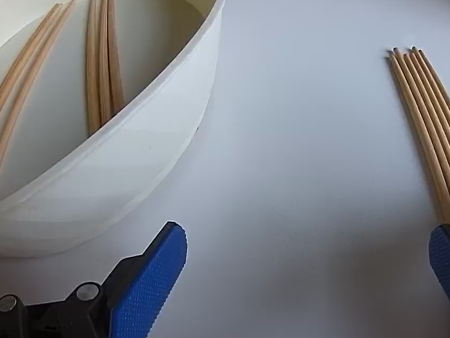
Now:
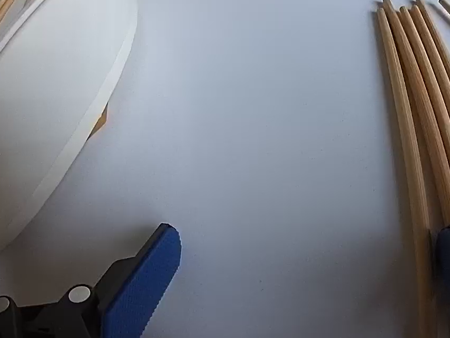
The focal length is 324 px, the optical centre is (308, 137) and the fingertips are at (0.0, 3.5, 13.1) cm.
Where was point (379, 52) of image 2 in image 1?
[397, 91]
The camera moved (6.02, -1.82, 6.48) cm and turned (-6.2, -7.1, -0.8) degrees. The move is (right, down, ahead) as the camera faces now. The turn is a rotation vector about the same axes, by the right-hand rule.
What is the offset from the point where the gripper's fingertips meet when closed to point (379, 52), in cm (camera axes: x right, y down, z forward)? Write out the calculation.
In image 1: (397, 91)
Lens distortion: small
Corrected for the turn = (397, 91) rotated by (6.2, 7.1, 0.8) degrees = (445, 53)
Disparity in x = 445 − 379 = 66 px
Pixels from centre = 445 − 308 = 137 px
Depth = (focal length × move right − pixels from centre × move ahead) / disparity = (324 × 6.02 − 137 × 6.48) / 66 = (1950.48 − 887.76) / 66 = 1062.72 / 66 = 16.1 cm
Right of the camera ≈ 3.7 cm
Down from the camera ≈ -4.4 cm
From the fingertips = (right, down, depth) − fingertips = (3.7, -4.4, 16.1) − (0.0, 3.5, 13.1) = (3.7, -7.9, 3.0) cm
Between the fingers? no
